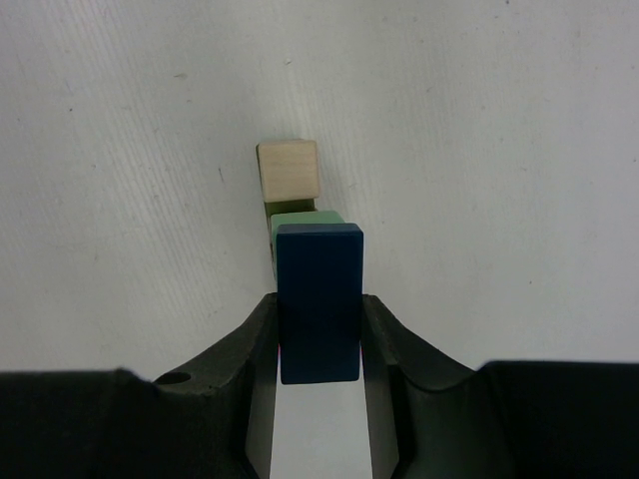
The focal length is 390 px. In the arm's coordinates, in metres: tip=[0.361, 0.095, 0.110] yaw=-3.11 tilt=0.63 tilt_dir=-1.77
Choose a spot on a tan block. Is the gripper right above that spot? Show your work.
Tan block: at (290, 172)
Going straight down, the gripper lands at: (323, 292)
Offset right in the image ≈ -0.007 m
Offset up in the image ≈ 0.040 m
Image right, in the arm's axes = (cos(yaw), sin(yaw)) = (cos(-3.11), sin(-3.11)) = (-1.000, -0.032)
Image up, in the arm's axes = (-sin(yaw), cos(yaw)) = (0.032, -1.000)
Move = offset right × image right + offset up × image up = -0.007 × (-1.000, -0.032) + 0.040 × (0.032, -1.000) = (0.008, -0.040) m
Goal = tip + move = (0.361, 0.095) + (0.008, -0.040) = (0.369, 0.055) m
Distance to move = √(0.008² + (-0.040)²) = 0.041 m
Lined up (within 0.02 m)? 0.041 ≥ 0.02, so no
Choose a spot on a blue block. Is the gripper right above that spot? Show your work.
Blue block: at (320, 256)
Going straight down, the gripper lands at: (323, 292)
Offset right in the image ≈ -0.003 m
Offset up in the image ≈ 0.020 m
Image right, in the arm's axes = (cos(yaw), sin(yaw)) = (cos(-3.11), sin(-3.11)) = (-1.000, -0.032)
Image up, in the arm's axes = (-sin(yaw), cos(yaw)) = (0.032, -1.000)
Move = offset right × image right + offset up × image up = -0.003 × (-1.000, -0.032) + 0.020 × (0.032, -1.000) = (0.004, -0.020) m
Goal = tip + move = (0.361, 0.095) + (0.004, -0.020) = (0.365, 0.075) m
Distance to move = √(0.004² + (-0.020)²) = 0.02040 m
Lined up (within 0.02 m)? 0.02040 ≥ 0.02, so no
